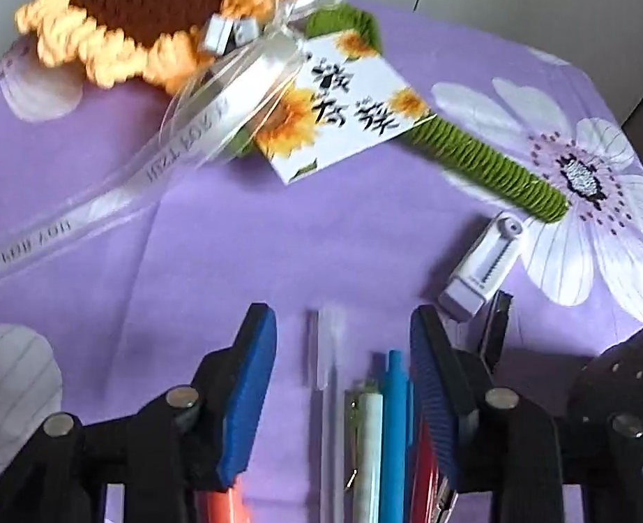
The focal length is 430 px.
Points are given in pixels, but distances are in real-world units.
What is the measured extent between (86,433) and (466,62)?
38.9cm

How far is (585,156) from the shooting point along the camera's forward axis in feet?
0.994

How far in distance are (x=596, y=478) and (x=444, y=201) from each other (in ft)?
0.660

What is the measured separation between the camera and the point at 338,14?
0.918 ft

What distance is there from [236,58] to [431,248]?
14.2 centimetres

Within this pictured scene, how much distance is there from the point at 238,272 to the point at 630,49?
2.661 ft

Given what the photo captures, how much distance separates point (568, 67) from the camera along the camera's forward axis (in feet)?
1.303

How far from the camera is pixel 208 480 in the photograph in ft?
0.231

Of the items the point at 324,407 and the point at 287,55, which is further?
the point at 287,55

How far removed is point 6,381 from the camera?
0.476ft

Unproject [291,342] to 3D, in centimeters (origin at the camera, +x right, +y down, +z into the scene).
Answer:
(-1.3, 3.6, 18.6)

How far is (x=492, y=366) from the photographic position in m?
0.187

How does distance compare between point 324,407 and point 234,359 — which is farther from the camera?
point 324,407

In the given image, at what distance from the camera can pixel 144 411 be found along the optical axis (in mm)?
77

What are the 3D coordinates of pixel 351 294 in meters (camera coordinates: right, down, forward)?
(0.014, 0.016, 0.204)

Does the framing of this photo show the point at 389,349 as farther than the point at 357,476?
Yes

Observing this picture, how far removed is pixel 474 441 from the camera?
7.4 centimetres
